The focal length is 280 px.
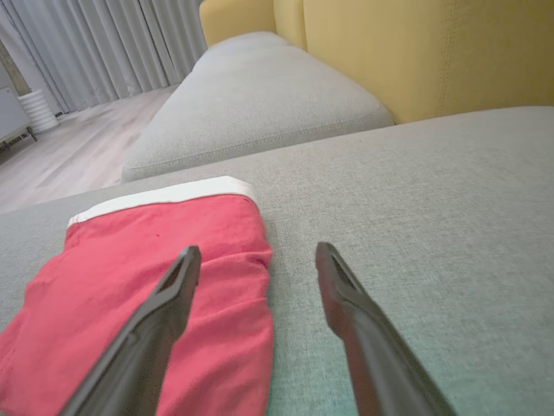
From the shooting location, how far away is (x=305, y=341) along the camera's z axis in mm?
152

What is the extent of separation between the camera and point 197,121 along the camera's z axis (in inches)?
23.48

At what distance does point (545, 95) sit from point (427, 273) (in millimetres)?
501

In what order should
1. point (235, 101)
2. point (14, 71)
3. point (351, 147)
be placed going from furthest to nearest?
point (14, 71) > point (235, 101) > point (351, 147)

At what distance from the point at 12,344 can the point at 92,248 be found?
7.2cm

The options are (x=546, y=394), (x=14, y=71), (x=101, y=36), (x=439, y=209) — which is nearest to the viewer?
(x=546, y=394)

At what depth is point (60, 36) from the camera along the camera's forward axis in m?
2.963

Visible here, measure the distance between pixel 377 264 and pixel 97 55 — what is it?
3.971 metres

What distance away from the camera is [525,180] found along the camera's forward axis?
0.774ft

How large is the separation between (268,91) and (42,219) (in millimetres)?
514

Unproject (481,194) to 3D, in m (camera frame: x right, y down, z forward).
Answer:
(0.156, -0.010, 0.229)

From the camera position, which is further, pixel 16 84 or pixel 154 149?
pixel 16 84

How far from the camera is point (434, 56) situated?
1.558ft

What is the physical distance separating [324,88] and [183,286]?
648mm

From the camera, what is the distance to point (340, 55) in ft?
2.948

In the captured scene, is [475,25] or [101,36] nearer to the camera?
[475,25]

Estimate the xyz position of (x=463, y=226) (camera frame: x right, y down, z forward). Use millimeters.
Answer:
(127, 13, 203)

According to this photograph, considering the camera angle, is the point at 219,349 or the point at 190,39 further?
the point at 190,39

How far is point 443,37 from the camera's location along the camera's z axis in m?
0.452

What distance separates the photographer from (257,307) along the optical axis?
14.1cm

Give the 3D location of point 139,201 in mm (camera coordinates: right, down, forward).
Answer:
(-110, -5, 221)

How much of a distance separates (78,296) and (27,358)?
3.8 cm

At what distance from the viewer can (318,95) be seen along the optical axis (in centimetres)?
61.8
